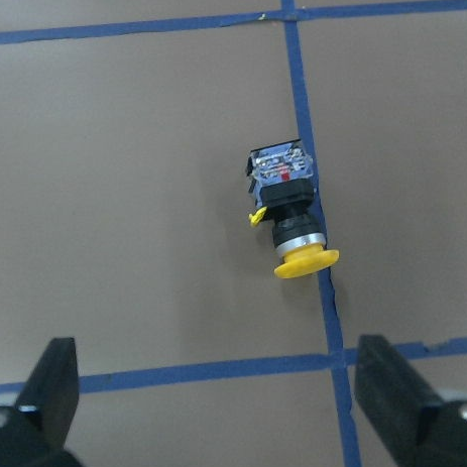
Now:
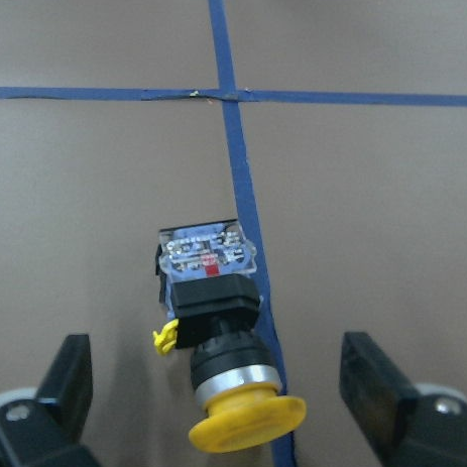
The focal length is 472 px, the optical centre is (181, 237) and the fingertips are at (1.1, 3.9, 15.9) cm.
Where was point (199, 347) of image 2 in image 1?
[278, 223]
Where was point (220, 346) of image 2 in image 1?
[292, 224]
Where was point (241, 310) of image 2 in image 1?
[303, 201]
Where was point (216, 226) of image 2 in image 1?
[286, 145]
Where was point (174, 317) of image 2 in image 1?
[262, 205]
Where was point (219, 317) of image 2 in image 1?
[290, 205]
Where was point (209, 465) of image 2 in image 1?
[283, 284]
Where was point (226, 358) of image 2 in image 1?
[295, 230]
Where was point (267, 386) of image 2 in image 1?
[318, 244]
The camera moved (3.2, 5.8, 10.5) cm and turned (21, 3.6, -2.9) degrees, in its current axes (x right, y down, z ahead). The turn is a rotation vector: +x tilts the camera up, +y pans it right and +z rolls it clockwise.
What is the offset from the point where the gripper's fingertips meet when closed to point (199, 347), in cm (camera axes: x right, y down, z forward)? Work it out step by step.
Match in image 1: (278, 223)
Lens distortion: small
Corrected for the turn = (278, 223) rotated by (-21, -3.6, 2.9) degrees = (248, 406)
Disparity in y = 406 − 347 = 59 px
Pixels from centre = 406 − 237 = 169 px
Depth = (focal length × move down − pixels from centre × move ahead) / disparity = (472 × 5.8 − 169 × 10.5) / 59 = (2737.6 − 1774.5) / 59 = 963.1 / 59 = 16.3 cm
Right of the camera = (x − centre x) × depth / focal length = (199 − 181) × 16.3 / 472 = 0.6 cm
Down from the camera = (y − centre y) × depth / focal length = (347 − 237) × 16.3 / 472 = 3.8 cm
From the fingertips = (right, down, depth) − fingertips = (0.6, 3.8, 16.3) − (1.1, 3.9, 15.9) = (-0.5, -0.1, 0.4) cm
Would closing now pinch that exact spot? yes
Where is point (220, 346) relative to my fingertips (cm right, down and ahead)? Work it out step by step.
Match in image 1: (292, 224)
Lens distortion: small
Corrected for the turn = (292, 224) rotated by (-21, -3.6, 2.9) degrees = (263, 408)
Disparity in y = 408 − 346 = 62 px
Pixels from centre = 408 − 237 = 171 px
Depth = (focal length × move down − pixels from centre × move ahead) / disparity = (472 × 5.8 − 171 × 10.5) / 62 = (2737.6 − 1795.5) / 62 = 942.1 / 62 = 15.2 cm
Right of the camera = (x − centre x) × depth / focal length = (220 − 181) × 15.2 / 472 = 1.3 cm
Down from the camera = (y − centre y) × depth / focal length = (346 − 237) × 15.2 / 472 = 3.5 cm
From the fingertips = (right, down, depth) − fingertips = (1.3, 3.5, 15.2) − (1.1, 3.9, 15.9) = (0.2, -0.4, -0.7) cm
Would closing now pinch that exact spot? yes
